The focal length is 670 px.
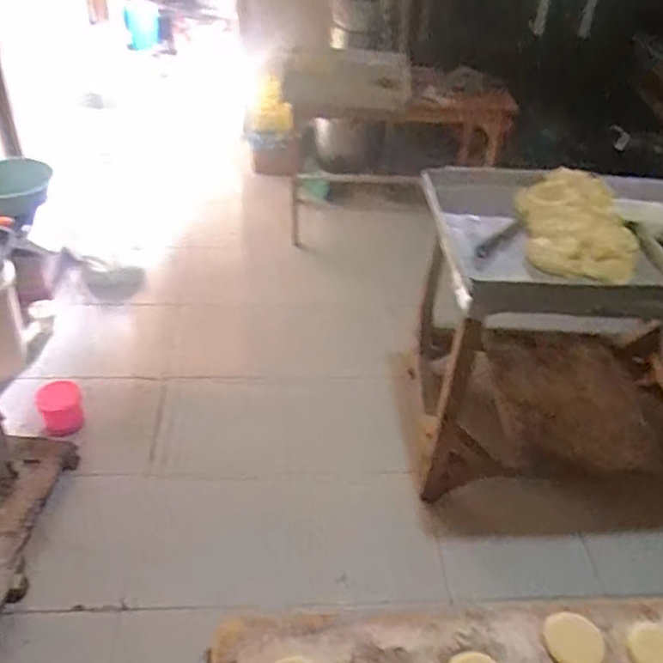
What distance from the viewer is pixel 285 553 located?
1765 mm

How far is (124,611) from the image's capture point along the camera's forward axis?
5.200ft

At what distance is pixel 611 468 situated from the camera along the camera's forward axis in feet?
5.849

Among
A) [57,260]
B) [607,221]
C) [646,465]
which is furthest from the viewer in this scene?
[57,260]

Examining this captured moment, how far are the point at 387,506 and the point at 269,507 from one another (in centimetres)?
33.1

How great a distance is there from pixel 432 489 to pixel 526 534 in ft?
0.941

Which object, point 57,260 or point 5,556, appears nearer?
point 5,556

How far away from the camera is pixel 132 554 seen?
1706 mm

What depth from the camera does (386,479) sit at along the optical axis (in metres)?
1.917

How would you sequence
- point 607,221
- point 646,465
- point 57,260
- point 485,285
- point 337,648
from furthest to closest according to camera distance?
point 57,260 > point 646,465 > point 607,221 > point 485,285 > point 337,648

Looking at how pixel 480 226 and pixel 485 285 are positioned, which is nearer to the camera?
pixel 485 285

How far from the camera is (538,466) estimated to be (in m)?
1.806

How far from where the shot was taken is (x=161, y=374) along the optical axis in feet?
7.206

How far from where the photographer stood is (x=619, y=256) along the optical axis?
5.047 feet

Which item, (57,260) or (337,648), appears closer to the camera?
(337,648)

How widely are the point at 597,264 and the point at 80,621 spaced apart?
143.3cm

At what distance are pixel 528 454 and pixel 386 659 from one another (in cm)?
128.4

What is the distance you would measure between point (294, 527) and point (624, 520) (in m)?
0.924

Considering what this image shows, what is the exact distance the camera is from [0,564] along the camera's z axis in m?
1.566

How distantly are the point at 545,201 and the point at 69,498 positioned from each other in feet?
4.785

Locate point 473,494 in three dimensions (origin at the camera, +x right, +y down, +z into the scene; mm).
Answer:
(394, 451, 1848)

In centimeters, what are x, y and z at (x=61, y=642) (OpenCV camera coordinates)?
(-60.6, 69.8, 149.5)

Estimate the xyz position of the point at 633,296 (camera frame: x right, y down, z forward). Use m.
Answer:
(0.675, -0.078, 1.491)
